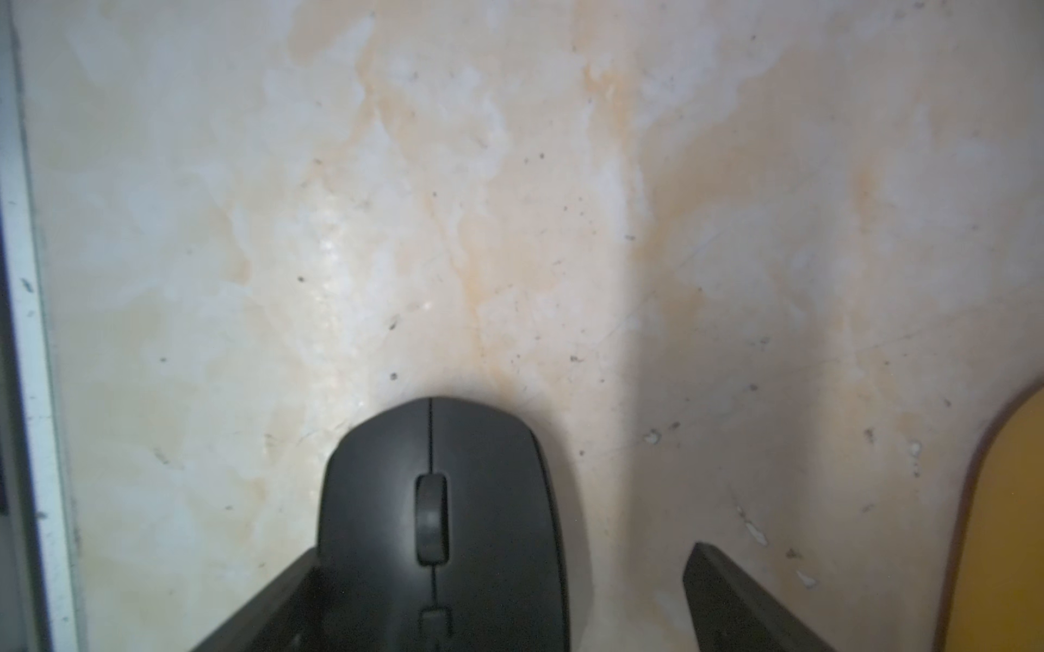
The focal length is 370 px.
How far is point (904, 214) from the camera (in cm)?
9.8
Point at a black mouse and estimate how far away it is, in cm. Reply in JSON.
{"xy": [440, 537], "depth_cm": 7.6}
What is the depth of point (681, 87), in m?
0.09
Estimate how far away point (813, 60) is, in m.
0.09
